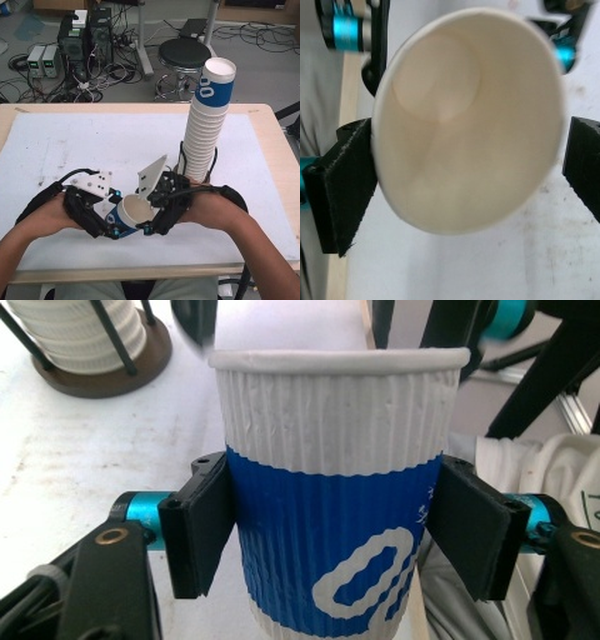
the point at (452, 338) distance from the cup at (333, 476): 73 mm
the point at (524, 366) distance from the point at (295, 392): 1469 mm
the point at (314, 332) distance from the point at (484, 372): 1107 mm
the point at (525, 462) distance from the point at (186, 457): 342 mm
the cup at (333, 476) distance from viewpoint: 66 mm
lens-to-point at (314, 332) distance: 314 mm
